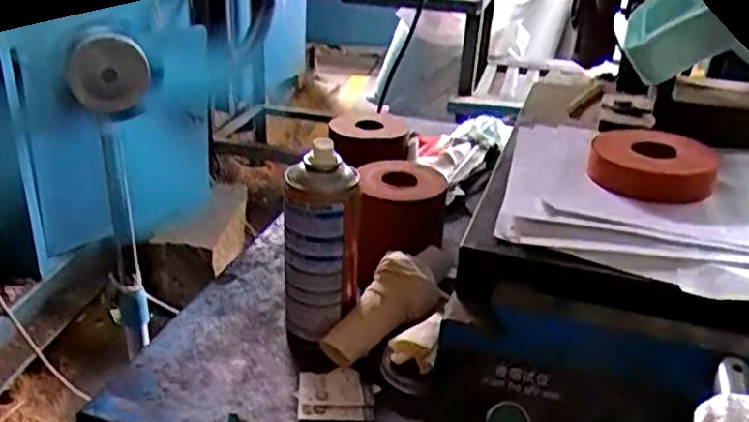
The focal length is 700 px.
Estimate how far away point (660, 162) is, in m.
0.548
